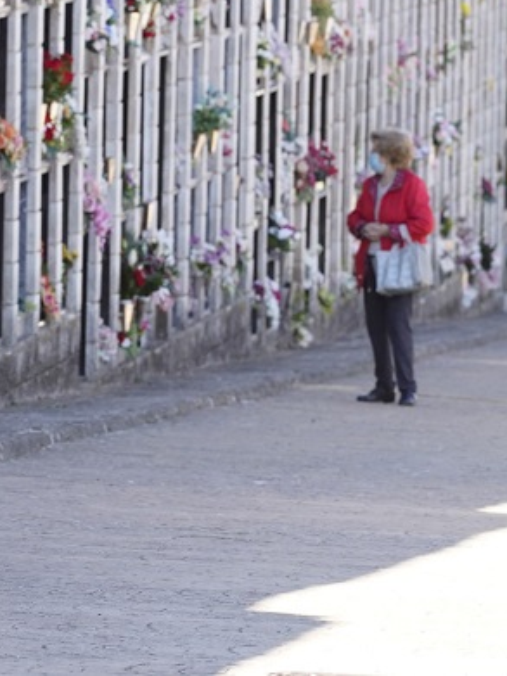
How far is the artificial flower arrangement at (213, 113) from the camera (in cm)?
1918.8
